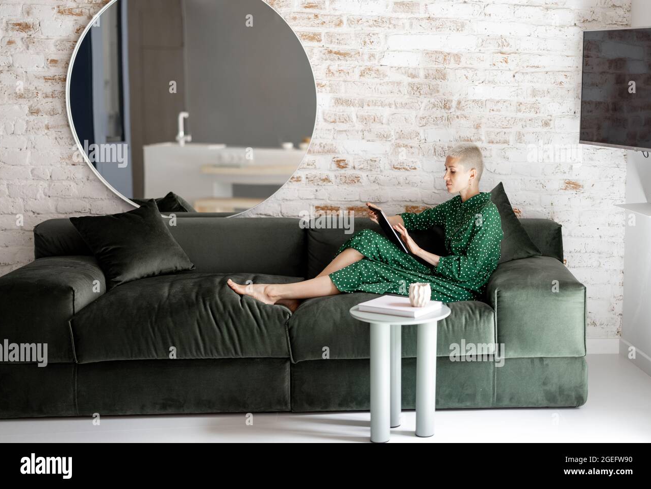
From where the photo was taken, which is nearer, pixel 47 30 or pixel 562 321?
pixel 562 321

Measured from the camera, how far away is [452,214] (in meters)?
3.72

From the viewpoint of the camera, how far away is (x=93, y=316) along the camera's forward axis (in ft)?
10.2

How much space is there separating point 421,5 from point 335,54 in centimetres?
55

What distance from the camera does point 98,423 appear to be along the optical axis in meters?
3.10

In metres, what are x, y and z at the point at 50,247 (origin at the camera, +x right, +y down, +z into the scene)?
(-1.47, 0.01, 3.85)

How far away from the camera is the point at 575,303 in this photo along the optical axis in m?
3.17

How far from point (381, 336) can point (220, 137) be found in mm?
1903

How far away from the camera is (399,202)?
4238 mm

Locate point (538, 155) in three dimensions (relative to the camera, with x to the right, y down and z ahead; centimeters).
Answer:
(124, -52, 420)

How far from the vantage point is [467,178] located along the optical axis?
358 centimetres

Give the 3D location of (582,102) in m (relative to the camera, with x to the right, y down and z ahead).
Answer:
(1.41, -0.78, 3.94)

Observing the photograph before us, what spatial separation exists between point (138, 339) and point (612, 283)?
2.76 metres

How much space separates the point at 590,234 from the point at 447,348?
1.60 meters

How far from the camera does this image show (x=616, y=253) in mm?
4228

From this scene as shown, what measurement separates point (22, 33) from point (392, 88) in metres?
2.11

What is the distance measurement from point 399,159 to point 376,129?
22 centimetres

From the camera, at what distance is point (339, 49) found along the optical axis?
4.11 metres

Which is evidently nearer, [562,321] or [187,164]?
[562,321]

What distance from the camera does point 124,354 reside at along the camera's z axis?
3093 millimetres
